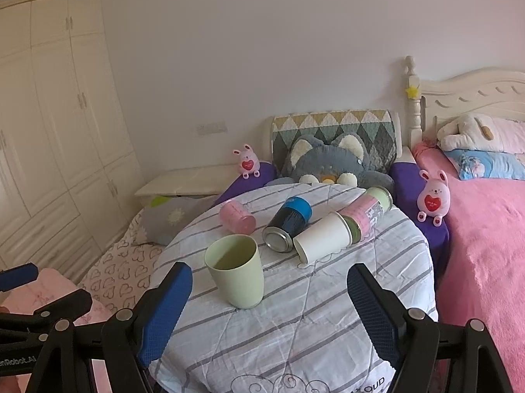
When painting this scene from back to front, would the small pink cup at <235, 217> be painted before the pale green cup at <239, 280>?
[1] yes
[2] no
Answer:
[1]
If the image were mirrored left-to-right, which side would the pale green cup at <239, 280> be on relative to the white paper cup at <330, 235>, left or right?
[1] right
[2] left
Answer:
[1]
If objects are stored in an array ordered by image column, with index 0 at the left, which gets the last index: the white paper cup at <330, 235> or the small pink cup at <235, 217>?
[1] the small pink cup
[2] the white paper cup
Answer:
[2]
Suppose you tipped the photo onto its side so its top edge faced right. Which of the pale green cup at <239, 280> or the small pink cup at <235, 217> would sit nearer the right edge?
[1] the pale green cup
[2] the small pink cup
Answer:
[2]
